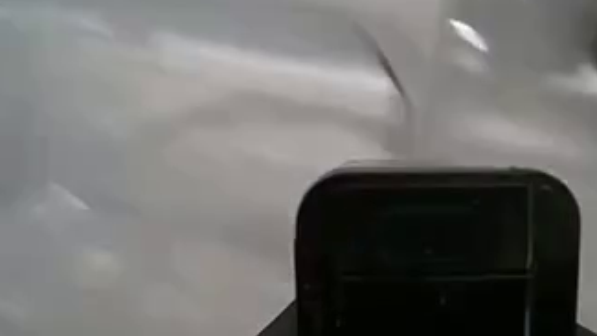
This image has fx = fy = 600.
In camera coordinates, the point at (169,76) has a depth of 0.374 metres.
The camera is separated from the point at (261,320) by 0.403 metres.
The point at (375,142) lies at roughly 0.337 metres from the camera.
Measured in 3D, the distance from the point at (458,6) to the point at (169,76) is 0.176 metres.
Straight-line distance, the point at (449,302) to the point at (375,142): 0.270 metres.
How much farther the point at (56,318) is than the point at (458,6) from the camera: 0.174 metres.
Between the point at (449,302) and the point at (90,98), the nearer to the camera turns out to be the point at (449,302).
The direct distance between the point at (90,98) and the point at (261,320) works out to 0.183 metres.
